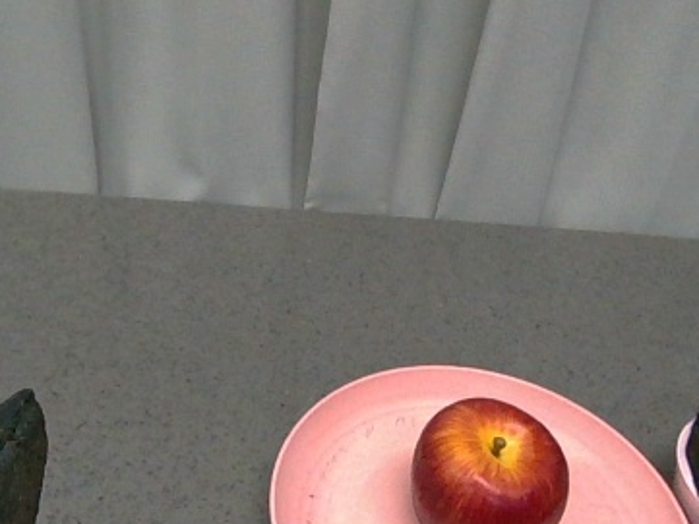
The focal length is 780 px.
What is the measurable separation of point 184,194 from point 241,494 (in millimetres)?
375

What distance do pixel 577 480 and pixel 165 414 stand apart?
25.8cm

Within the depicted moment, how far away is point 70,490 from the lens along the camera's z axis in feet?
1.409

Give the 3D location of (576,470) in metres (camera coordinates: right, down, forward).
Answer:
(0.136, 0.127, 0.476)

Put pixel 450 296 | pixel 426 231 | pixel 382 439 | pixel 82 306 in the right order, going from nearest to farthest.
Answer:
pixel 382 439
pixel 82 306
pixel 450 296
pixel 426 231

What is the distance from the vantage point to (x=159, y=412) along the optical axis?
1.613 ft

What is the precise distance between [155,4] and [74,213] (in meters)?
0.203

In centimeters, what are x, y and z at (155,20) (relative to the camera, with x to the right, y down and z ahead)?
(-16.6, -20.6, 65.2)

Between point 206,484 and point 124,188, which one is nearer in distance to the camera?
point 206,484

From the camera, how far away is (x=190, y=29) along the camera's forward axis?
657 millimetres

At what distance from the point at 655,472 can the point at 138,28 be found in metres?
0.522

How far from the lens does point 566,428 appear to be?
0.494 meters

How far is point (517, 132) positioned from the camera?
0.705 metres

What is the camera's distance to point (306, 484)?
0.438m

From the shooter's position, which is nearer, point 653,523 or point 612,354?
point 653,523

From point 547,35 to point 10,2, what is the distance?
1.479 feet

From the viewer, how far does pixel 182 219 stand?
0.709 m

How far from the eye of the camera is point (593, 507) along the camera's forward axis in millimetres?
454

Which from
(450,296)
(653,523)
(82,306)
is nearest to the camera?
(653,523)

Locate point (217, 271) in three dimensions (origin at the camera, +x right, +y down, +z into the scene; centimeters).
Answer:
(-11.1, 0.8, 64.1)

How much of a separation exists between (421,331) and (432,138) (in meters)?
0.206

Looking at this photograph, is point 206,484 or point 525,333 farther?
point 525,333

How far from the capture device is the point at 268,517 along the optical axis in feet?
1.417
